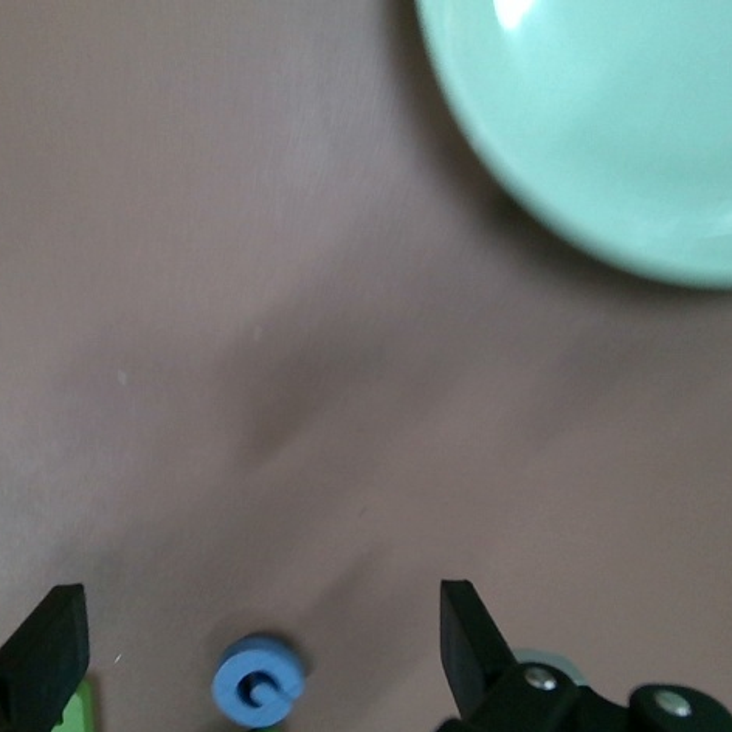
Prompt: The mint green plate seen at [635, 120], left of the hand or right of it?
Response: right

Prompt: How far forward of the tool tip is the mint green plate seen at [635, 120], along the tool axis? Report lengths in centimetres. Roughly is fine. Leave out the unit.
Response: 4

